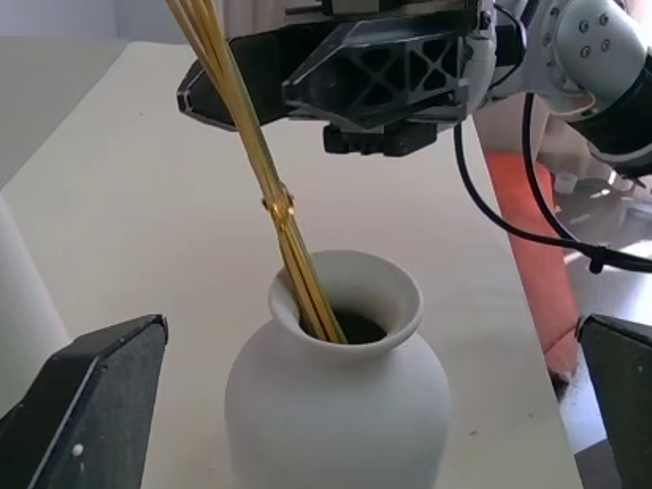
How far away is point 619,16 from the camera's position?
311 millimetres

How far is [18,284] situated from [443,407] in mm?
171

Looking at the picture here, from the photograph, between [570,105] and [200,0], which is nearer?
[200,0]

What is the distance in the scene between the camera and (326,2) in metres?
0.230

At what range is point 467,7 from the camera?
202 mm

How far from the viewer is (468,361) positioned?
345 mm

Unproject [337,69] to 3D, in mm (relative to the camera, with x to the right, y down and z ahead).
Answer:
(3, -49, 181)

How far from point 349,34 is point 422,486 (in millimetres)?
142

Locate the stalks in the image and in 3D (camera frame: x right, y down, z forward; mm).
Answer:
(265, 169), at (-16, -19, 165)

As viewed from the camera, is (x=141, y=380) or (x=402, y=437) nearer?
(x=141, y=380)

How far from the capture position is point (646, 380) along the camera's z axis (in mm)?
82

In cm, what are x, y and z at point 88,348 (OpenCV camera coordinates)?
(-3.1, 1.4, 7.9)

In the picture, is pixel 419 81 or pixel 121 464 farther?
pixel 419 81

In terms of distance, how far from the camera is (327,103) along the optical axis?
188 mm

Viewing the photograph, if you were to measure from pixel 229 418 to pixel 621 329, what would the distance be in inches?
5.37

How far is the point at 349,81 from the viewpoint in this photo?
0.187 metres

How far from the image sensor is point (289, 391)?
183 mm
